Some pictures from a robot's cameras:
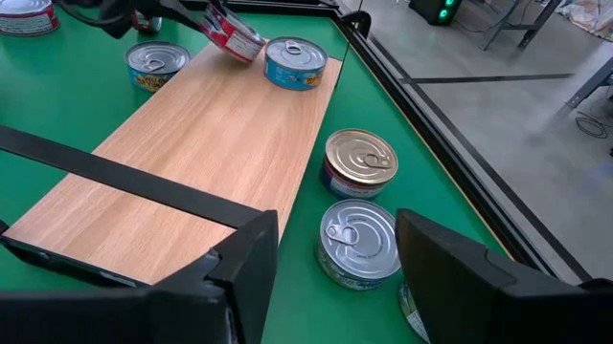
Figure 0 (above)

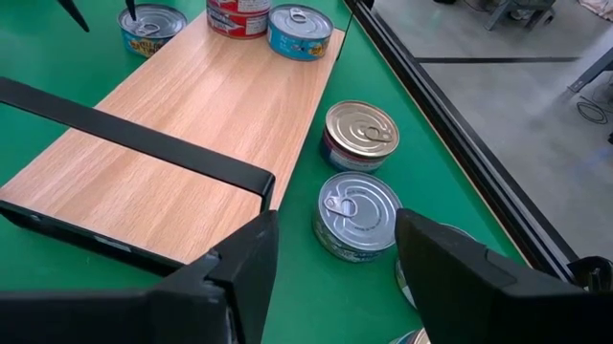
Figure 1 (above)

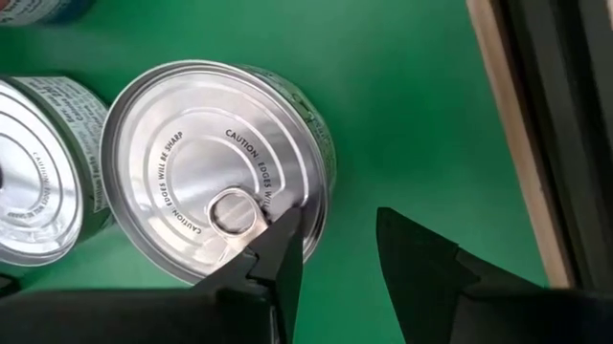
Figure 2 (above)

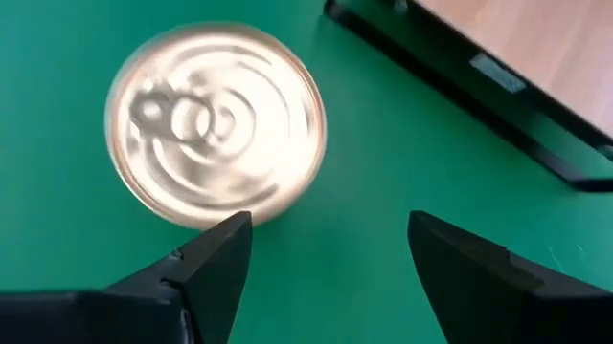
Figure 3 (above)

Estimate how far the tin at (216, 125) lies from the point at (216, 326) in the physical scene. About 8 cm apart.
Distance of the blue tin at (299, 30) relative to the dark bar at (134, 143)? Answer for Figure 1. About 32 cm apart.
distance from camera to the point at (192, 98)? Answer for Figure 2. Depth: 10 cm.
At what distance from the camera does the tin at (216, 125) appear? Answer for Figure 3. Somewhere near 13 cm.
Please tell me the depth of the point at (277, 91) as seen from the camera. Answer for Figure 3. It's 14 cm away.
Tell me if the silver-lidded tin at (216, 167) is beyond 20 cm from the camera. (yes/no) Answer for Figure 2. No
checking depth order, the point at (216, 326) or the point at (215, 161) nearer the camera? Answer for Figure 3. The point at (216, 326) is closer to the camera.
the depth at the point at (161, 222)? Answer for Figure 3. It's 17 cm away.
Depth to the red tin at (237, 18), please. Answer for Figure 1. It's roughly 39 cm from the lens.
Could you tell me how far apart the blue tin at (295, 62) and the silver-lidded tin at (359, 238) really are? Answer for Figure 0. I'd say 24 cm.
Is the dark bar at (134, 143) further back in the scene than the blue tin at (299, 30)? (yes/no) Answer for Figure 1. No
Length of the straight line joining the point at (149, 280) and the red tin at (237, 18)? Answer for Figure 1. That's roughly 31 cm.
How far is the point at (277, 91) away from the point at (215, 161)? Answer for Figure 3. 4 cm or so.
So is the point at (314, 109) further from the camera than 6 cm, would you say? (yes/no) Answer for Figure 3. Yes
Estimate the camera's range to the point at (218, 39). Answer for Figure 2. Approximately 12 cm.
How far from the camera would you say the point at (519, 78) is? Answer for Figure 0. That's 277 cm.
